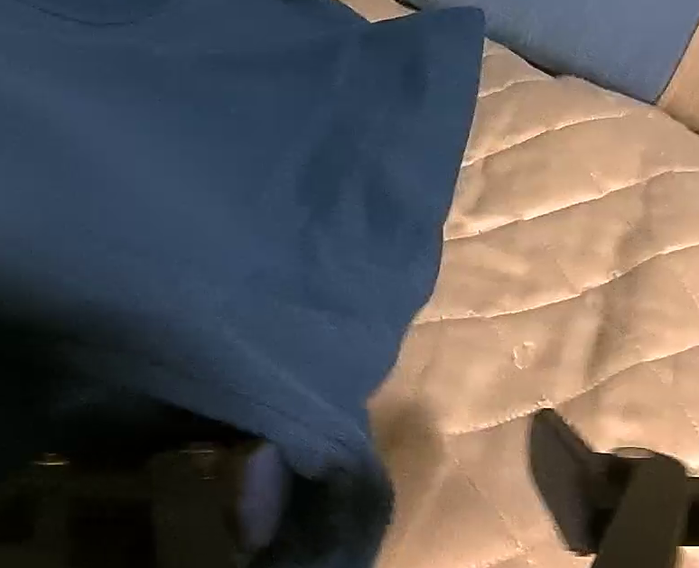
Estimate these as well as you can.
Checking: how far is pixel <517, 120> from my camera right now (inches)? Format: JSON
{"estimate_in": 12.7}

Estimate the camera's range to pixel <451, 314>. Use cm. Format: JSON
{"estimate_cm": 23.9}

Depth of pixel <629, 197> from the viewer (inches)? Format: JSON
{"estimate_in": 11.6}

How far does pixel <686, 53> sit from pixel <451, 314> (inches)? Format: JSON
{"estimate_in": 9.6}

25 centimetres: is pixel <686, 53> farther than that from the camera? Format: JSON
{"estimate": true}

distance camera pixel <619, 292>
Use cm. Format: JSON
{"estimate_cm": 25.7}

